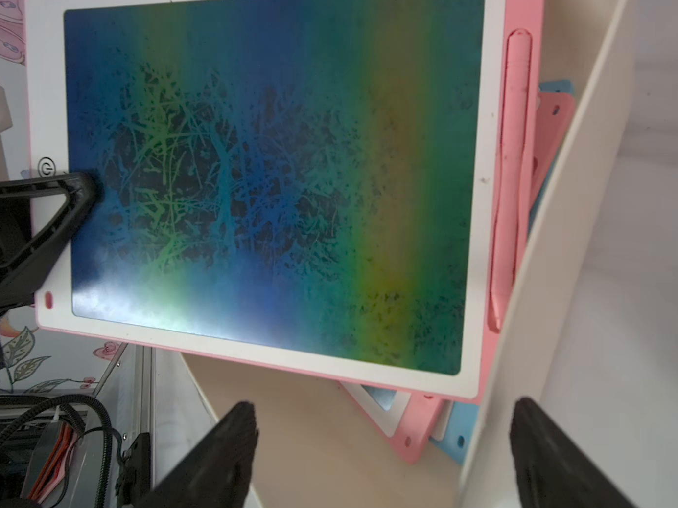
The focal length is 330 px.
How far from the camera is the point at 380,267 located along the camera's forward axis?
145mm

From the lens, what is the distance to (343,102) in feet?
0.472

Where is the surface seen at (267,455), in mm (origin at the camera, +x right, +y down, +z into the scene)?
(-33, 89, 164)

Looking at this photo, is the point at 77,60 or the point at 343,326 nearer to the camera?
the point at 343,326

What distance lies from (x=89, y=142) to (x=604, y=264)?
0.265 metres

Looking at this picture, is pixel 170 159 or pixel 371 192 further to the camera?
pixel 170 159

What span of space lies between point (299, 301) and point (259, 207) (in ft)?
0.153

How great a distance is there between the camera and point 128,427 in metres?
0.501

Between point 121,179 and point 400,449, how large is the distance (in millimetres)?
198

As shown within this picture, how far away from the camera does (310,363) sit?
16.2cm

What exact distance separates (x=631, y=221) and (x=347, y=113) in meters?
0.132

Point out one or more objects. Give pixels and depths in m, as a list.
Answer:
- pink stylus (512, 177): 0.123 m

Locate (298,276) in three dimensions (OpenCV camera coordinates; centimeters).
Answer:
(-1.8, 1.0, 16.0)

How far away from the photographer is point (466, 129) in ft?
0.416

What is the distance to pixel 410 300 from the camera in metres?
0.142

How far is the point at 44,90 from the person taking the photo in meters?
0.199

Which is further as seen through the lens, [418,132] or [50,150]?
[50,150]

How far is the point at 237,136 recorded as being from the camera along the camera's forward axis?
0.537ft
